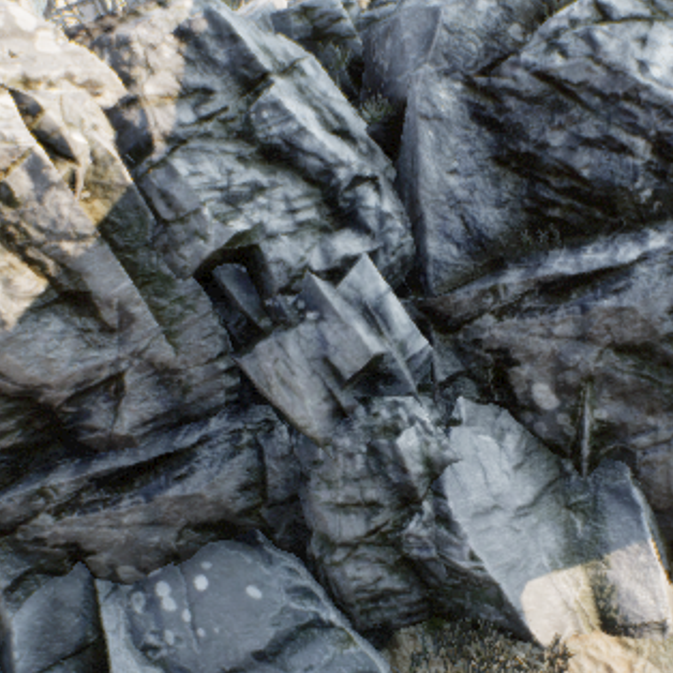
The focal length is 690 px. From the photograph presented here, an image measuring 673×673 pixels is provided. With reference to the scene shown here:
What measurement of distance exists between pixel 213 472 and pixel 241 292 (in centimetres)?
225

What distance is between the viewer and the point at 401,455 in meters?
8.27

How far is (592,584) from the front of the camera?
27.4ft

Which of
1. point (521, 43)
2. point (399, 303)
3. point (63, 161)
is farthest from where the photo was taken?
point (521, 43)

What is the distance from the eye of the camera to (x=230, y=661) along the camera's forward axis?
859cm

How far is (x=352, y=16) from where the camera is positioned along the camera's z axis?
11.0 m

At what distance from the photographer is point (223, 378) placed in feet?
29.1

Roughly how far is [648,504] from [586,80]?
578 cm

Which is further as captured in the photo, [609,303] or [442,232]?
[442,232]

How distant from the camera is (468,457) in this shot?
28.8 ft

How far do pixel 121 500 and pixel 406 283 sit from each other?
4.59 metres

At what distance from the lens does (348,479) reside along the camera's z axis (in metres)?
8.44

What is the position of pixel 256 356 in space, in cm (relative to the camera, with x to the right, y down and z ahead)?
(-89, 29, 845)

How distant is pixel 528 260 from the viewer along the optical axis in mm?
9206

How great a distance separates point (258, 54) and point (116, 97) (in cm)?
184

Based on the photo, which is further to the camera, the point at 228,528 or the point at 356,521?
the point at 228,528

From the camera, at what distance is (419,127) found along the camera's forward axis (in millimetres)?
9317

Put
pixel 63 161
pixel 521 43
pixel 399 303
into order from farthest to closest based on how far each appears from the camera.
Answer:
pixel 521 43 → pixel 399 303 → pixel 63 161

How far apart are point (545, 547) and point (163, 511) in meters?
4.92

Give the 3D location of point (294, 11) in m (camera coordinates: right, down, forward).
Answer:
(-0.46, -4.46, 10.60)

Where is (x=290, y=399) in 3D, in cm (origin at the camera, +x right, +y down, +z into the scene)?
(-50, 79, 834)

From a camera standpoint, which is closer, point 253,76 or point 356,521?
point 356,521

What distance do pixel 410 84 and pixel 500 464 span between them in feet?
16.8
